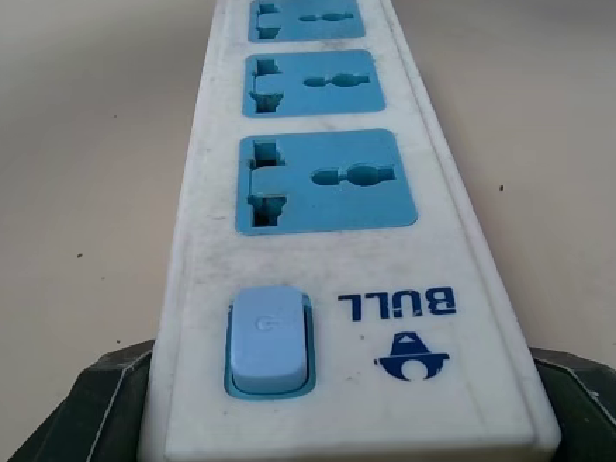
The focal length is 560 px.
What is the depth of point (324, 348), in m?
0.078
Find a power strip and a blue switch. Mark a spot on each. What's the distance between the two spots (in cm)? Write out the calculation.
Power strip: pixel (345, 384), depth ≈ 7.4 cm
Blue switch: pixel (266, 337), depth ≈ 7.7 cm
Difference in the image plane ≈ 1.2 cm
Depth difference = 7.7 − 7.4 = 0.3 cm
Total distance = √(difference in the image plane² + depth difference²) = √(1.2² + 0.3²) = 1.2 cm
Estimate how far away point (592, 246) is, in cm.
14.0
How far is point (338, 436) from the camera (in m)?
0.070
